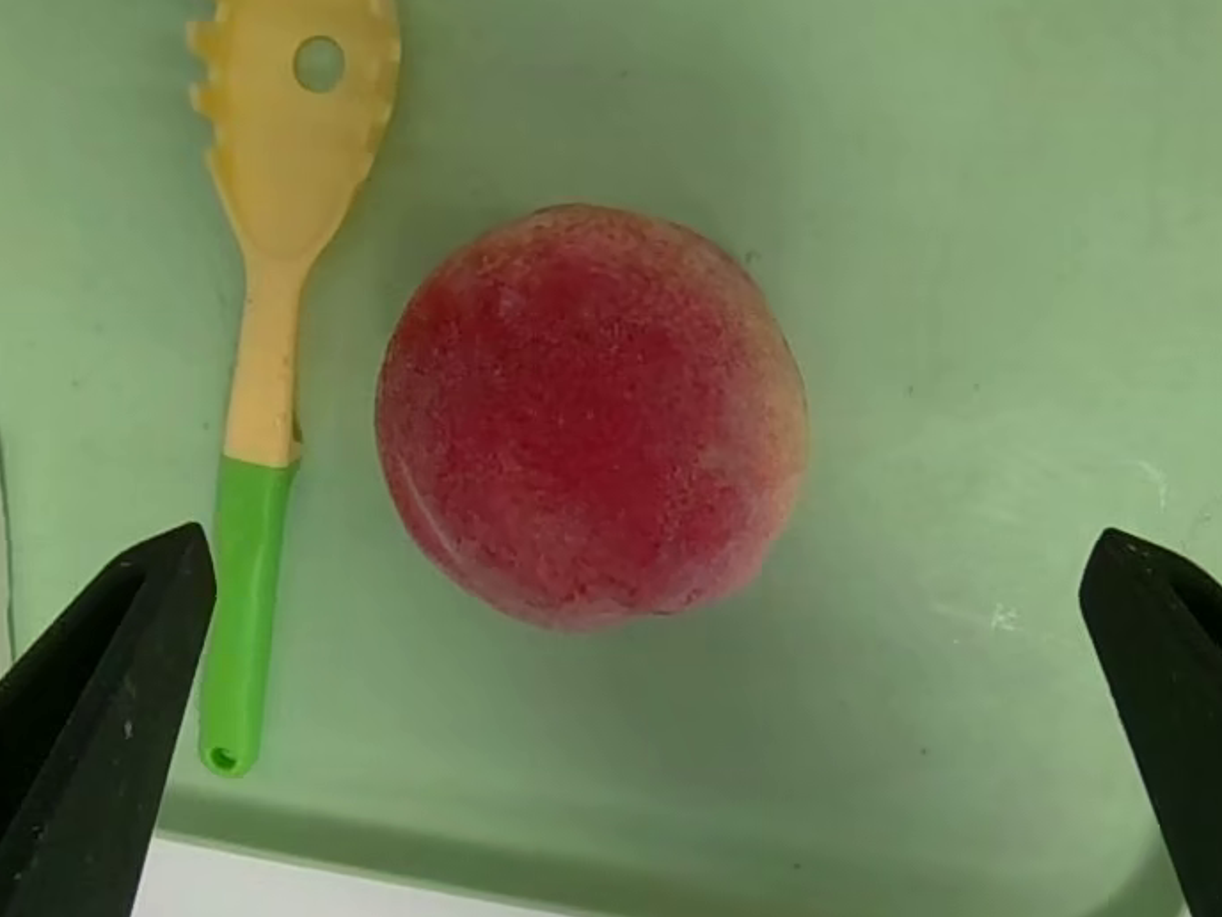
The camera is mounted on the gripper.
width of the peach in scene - 6.7 cm
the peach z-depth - 16.4 cm
